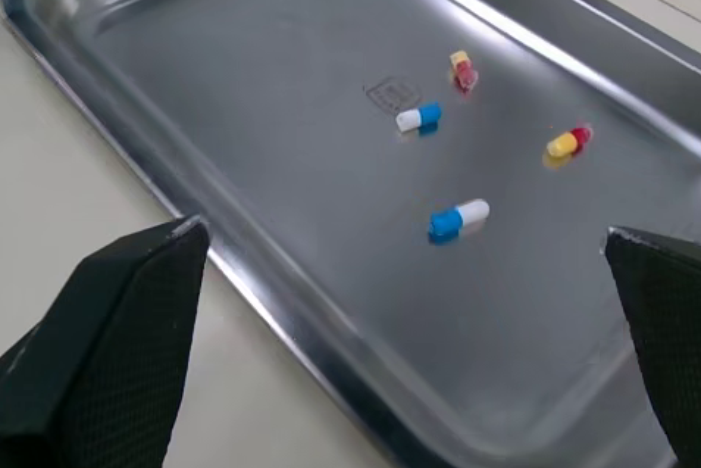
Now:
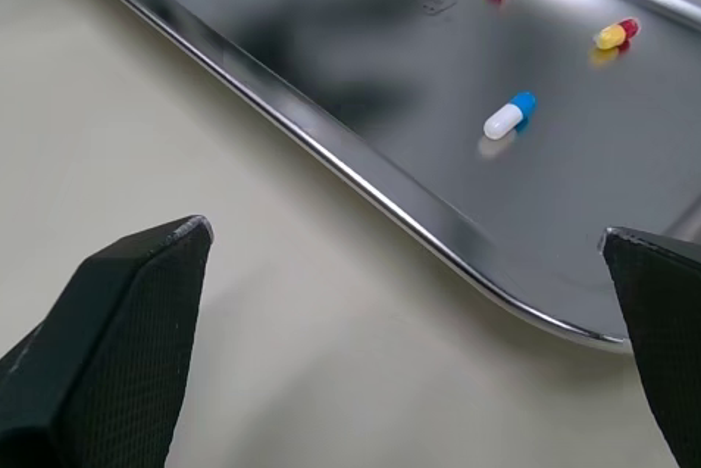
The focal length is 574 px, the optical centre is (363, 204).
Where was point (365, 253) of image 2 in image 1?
[305, 402]
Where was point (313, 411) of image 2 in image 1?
out of view
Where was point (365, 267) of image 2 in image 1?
[304, 415]
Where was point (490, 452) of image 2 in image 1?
out of view
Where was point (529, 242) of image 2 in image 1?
[453, 385]
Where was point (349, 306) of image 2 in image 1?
[286, 457]
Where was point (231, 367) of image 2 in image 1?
out of view
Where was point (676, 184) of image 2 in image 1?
[598, 317]
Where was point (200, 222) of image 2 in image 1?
on the gripper
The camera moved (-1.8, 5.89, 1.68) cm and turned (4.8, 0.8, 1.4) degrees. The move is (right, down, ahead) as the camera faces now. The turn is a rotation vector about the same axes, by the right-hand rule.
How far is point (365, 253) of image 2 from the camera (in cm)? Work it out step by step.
Match in image 1: (305, 402)
Lens distortion: small
Corrected for the turn = (305, 402) rotated by (-4.8, -0.8, -1.4) degrees = (300, 459)
Disparity in y = 459 - 253 = 206 px
Pixels from centre = 459 - 204 = 255 px
Depth = (focal length * move down - pixels from centre * move ahead) / disparity = (574 * 5.89 - 255 * 1.68) / 206 = (3380.86 - 428.4) / 206 = 2952.46 / 206 = 14.3 cm
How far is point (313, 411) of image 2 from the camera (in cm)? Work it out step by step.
Match in image 1: out of view, so can't triangulate
Depth ~ 11.7 cm
